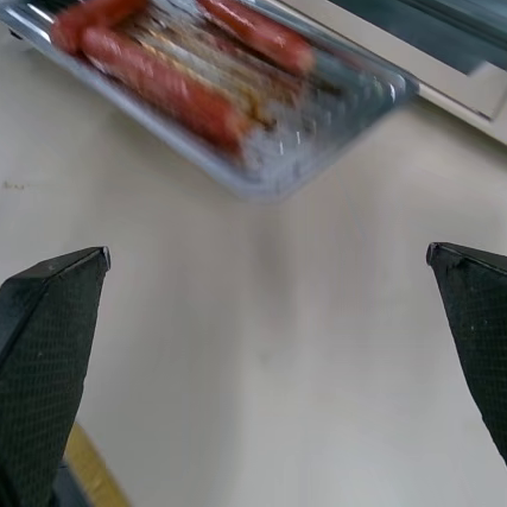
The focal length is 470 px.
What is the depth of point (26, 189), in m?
0.264
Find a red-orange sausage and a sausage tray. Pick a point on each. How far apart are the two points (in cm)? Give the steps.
Red-orange sausage: pixel (195, 103), depth ≈ 21.8 cm
Sausage tray: pixel (285, 106), depth ≈ 24.2 cm
Difference across the image ≈ 4.4 cm
Depth difference = 24.2 - 21.8 = 2.4 cm
Straight-line distance = √(difference across the image² + depth difference²) = √(4.4² + 2.4²) = 5.0 cm
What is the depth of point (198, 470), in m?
0.168
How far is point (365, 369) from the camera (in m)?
0.193
